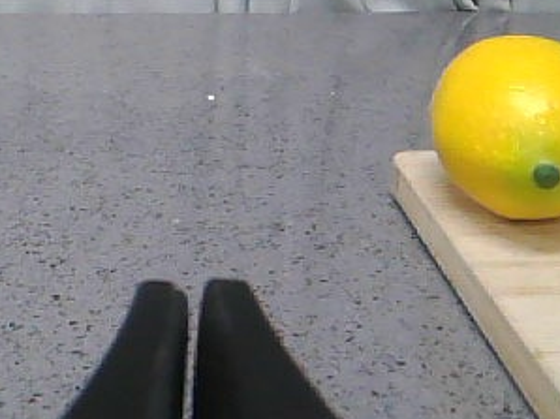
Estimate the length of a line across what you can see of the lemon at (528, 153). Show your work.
Actual size ≈ 6.8 cm
Edge pixels: (528, 36), (528, 218)
Size in pixels = 218 − 36 = 182 px
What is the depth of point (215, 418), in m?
0.090
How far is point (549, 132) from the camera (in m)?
0.304
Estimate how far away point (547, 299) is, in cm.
29.1
